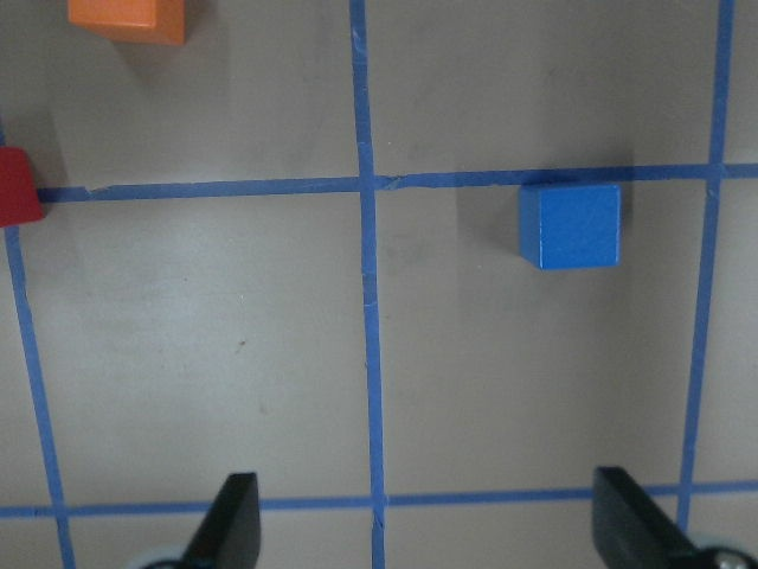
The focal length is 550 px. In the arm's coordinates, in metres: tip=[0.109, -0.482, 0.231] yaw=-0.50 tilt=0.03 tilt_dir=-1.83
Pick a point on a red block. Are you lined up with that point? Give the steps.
Red block: at (19, 202)
Spot straight below the gripper: (396, 318)
Error right in the picture: about -0.240 m
Error up in the picture: about 0.089 m
Picture right, in the arm's axes = (cos(yaw), sin(yaw)) = (cos(-0.50), sin(-0.50)) = (0.878, -0.479)
Picture up, in the arm's axes = (-sin(yaw), cos(yaw)) = (0.479, 0.878)
Move = error right * picture right + error up * picture up = -0.240 * (0.878, -0.479) + 0.089 * (0.479, 0.878) = (-0.168, 0.193) m
Target = tip + move = (0.109, -0.482) + (-0.168, 0.193) = (-0.059, -0.289) m
Distance to move = sqrt((-0.168)^2 + 0.193^2) = 0.256 m
Lined up (within 0.02 m)? 0.256 >= 0.02, so no
